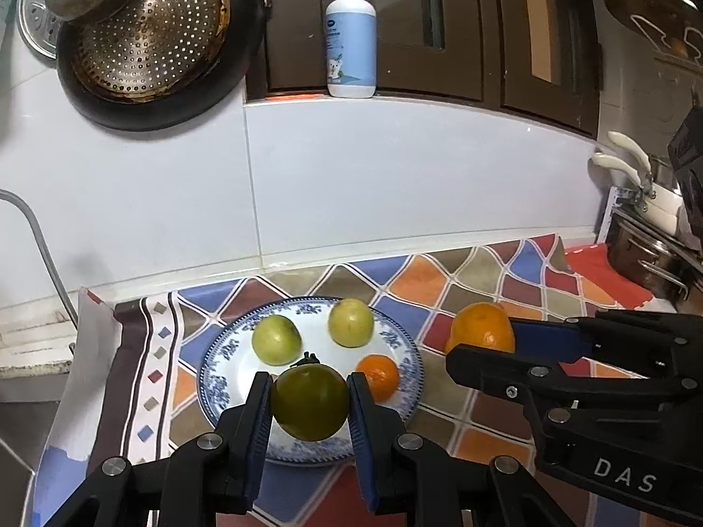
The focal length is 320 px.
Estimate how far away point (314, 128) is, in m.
0.33
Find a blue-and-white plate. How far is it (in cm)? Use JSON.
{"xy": [218, 389], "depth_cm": 28.8}
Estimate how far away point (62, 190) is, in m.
0.29
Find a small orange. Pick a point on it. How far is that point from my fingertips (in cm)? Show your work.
Where the fingertips would meet: at (308, 383), depth ≈ 13.1 cm
Small orange: at (380, 374), depth ≈ 26.3 cm
Forward = object depth − fingertip depth = 26.3 − 13.1 = 13.2 cm
Right of the fingertips ≈ 6.1 cm
Down from the fingertips ≈ 2.9 cm
Straight-line distance = √(forward² + right² + down²) = √(13.2² + 6.1² + 2.9²) = 14.8 cm
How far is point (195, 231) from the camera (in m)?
0.36
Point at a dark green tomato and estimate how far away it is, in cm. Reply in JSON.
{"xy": [311, 402], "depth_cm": 10.0}
